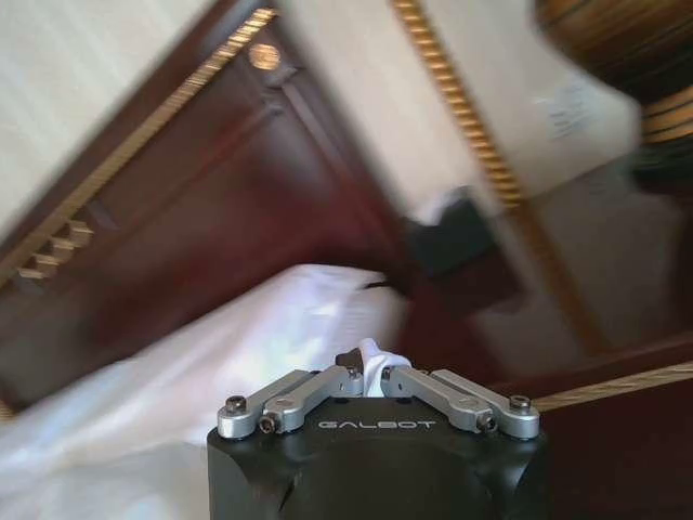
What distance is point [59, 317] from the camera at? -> 1.189 m.
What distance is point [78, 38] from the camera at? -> 0.985 m.
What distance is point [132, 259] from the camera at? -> 1.034 m.
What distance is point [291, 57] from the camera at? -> 0.760 m.
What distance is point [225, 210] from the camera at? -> 0.916 m.
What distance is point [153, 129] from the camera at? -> 0.873 m.
